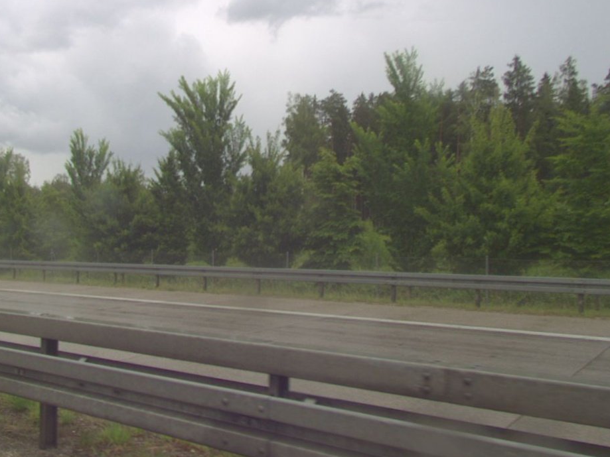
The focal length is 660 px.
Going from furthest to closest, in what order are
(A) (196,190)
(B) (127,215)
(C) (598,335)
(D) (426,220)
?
(B) (127,215) > (A) (196,190) > (D) (426,220) > (C) (598,335)

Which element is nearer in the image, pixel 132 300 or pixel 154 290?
pixel 132 300

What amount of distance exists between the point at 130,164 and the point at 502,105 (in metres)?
14.1

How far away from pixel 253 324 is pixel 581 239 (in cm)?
954

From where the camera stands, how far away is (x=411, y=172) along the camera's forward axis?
19181mm

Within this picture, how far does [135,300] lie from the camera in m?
16.9

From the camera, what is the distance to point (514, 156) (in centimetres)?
1863

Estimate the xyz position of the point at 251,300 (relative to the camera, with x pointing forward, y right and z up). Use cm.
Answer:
(1716, -142, -182)

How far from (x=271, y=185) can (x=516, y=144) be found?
7.37 m

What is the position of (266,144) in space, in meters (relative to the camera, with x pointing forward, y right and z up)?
(22.52, -1.35, 2.75)

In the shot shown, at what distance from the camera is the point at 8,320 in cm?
1097

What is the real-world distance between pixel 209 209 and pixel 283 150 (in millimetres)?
3407

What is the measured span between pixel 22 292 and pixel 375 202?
11.8 metres

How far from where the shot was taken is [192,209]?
960 inches

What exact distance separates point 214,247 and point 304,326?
12118 mm

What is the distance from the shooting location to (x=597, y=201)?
17.6 meters

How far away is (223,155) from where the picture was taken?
23.6 metres

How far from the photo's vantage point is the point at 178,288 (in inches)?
782

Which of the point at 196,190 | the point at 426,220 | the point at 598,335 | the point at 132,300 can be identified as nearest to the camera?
the point at 598,335

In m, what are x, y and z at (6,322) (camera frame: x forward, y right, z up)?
(10.99, -5.24, -1.62)

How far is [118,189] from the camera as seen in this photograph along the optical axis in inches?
1006

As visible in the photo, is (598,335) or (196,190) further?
(196,190)

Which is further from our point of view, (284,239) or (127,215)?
(127,215)
